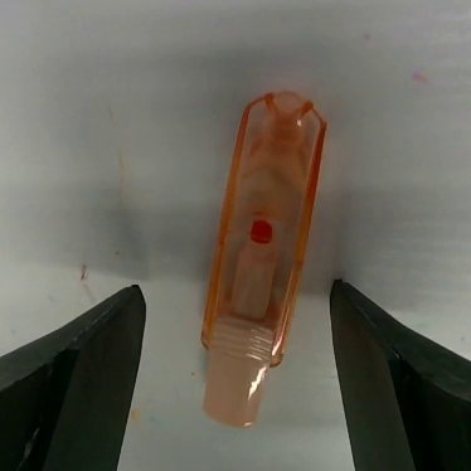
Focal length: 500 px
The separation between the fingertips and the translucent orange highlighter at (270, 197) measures 35 mm.
